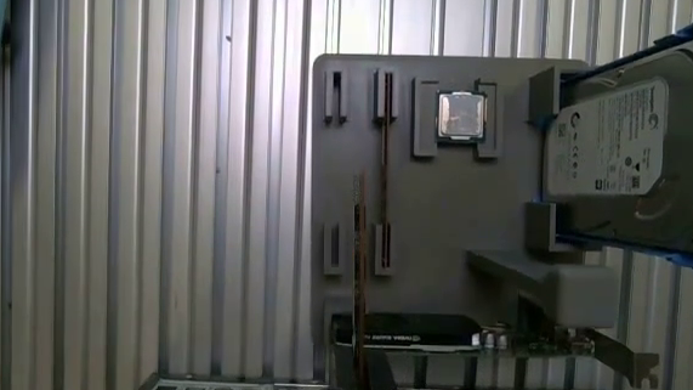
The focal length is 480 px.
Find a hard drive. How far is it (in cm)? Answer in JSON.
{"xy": [620, 156], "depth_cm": 26.9}
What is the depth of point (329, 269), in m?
0.34
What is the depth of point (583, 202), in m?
0.30
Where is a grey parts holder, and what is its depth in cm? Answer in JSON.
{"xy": [433, 220], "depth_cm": 35.6}
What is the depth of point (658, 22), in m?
0.36
